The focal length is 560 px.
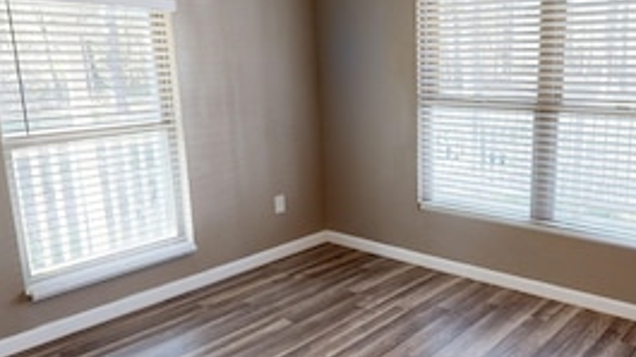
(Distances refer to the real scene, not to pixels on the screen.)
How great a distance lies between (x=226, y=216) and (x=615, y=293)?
248 centimetres

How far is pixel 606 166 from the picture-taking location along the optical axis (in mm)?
2808

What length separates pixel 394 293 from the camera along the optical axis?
347cm

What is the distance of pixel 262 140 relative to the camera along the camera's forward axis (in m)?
4.07

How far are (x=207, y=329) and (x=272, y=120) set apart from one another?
1.50 m

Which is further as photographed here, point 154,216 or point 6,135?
point 154,216

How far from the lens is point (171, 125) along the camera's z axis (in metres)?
3.65

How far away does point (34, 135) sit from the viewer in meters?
3.18

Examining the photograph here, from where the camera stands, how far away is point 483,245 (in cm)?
349

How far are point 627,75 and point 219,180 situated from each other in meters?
2.57

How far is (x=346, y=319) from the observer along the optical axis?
3192 millimetres

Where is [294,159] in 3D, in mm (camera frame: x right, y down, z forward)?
(-110, -142, 4258)

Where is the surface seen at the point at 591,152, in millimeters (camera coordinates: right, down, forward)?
(1520, -145, 2853)

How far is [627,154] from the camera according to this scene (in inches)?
106

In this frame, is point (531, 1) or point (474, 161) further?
point (474, 161)

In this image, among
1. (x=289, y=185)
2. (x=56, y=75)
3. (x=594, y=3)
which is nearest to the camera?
(x=594, y=3)

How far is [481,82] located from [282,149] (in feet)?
5.04

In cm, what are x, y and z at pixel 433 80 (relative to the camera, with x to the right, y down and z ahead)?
(78, -64, 358)

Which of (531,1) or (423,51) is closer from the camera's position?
(531,1)

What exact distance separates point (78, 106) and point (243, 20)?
44.4 inches

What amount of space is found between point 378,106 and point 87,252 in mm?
1920

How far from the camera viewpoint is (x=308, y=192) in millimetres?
4390

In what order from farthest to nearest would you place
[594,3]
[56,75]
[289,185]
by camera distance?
[289,185], [56,75], [594,3]
